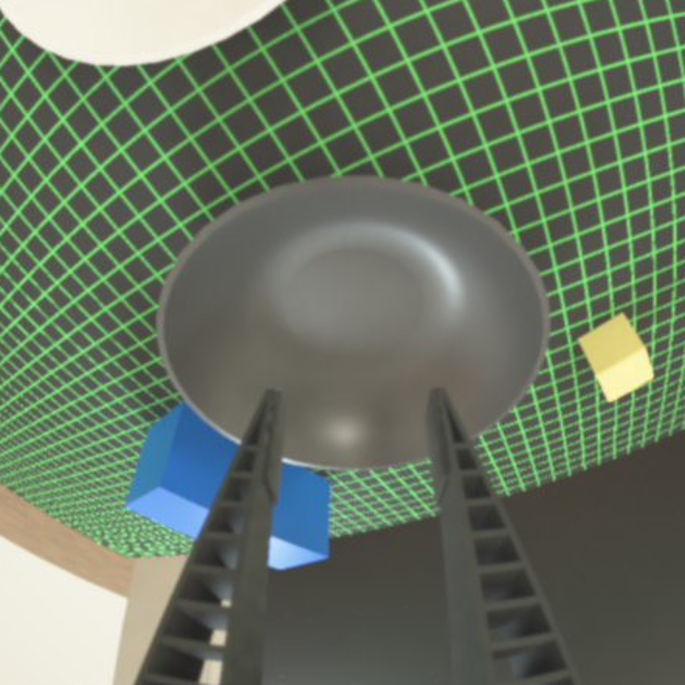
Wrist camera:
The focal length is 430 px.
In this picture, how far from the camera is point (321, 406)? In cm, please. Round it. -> 23
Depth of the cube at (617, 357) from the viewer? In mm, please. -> 191
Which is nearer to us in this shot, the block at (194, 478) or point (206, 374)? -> point (206, 374)
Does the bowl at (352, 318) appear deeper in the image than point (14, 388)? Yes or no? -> No.
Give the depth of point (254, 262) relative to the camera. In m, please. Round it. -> 0.18
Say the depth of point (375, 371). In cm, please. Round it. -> 23
